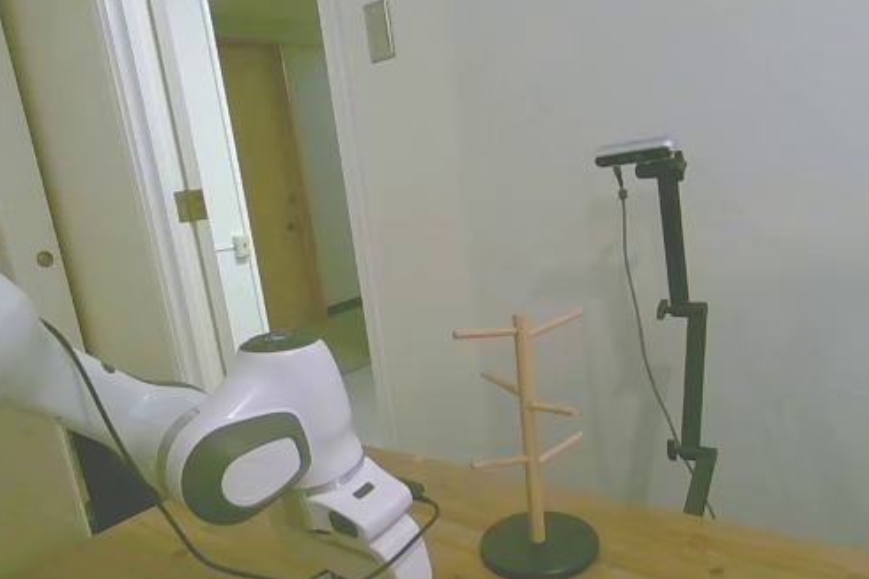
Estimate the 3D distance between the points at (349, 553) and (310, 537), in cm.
5.9
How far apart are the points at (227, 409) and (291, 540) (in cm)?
23.2
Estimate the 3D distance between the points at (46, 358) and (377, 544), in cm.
30.6
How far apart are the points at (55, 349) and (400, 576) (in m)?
0.34
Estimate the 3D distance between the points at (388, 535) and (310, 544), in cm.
12.9
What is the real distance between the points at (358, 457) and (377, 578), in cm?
11.4
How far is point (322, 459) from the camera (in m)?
0.61
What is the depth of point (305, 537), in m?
0.71
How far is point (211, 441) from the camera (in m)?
0.54
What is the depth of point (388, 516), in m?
0.61
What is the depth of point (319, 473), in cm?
61.7
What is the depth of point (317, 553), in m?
0.71
